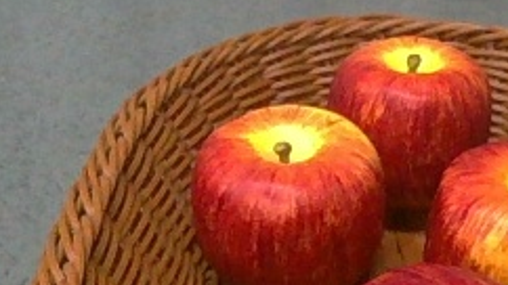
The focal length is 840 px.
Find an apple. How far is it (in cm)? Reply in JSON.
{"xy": [288, 181], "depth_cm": 27.9}
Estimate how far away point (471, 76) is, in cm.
33.9
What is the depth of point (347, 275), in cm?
29.7
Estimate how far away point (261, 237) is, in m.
0.278
